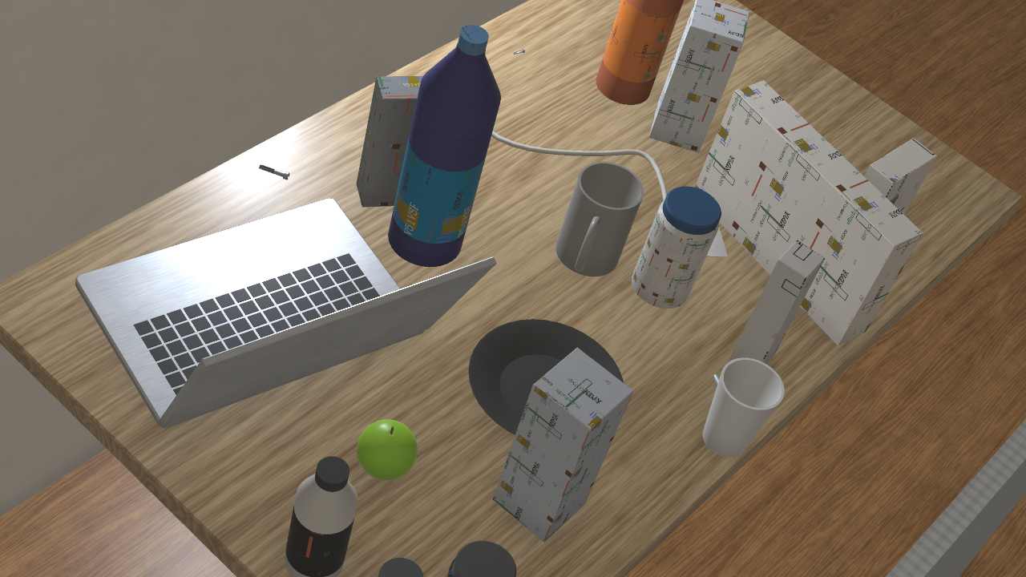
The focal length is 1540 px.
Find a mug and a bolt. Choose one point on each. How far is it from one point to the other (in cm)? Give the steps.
Mug: at (595, 223), depth ~ 174.7 cm
Bolt: at (275, 171), depth ~ 182.7 cm
Difference in the image plane ~ 38.2 cm
Depth difference = 182.7 - 174.7 = 8.0 cm
Distance = sqrt(difference in the image plane**2 + depth difference**2) = sqrt(38.2**2 + 8.0**2) = 39.0 cm
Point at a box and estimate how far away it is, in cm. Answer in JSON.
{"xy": [778, 303], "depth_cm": 169.5}
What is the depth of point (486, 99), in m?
1.62
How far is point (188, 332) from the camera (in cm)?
163.2
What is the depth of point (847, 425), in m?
2.64
